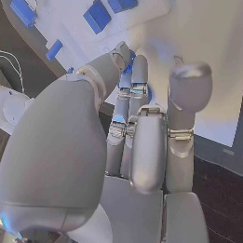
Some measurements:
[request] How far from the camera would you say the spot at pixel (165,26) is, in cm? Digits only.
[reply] 9.5
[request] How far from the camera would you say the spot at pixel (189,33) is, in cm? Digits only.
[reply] 8.7
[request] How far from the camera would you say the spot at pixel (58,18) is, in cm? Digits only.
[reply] 16.7
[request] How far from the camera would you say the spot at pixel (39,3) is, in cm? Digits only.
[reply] 13.4
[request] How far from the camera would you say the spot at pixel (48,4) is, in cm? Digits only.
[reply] 14.8
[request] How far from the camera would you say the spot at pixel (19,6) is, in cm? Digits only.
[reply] 16.1
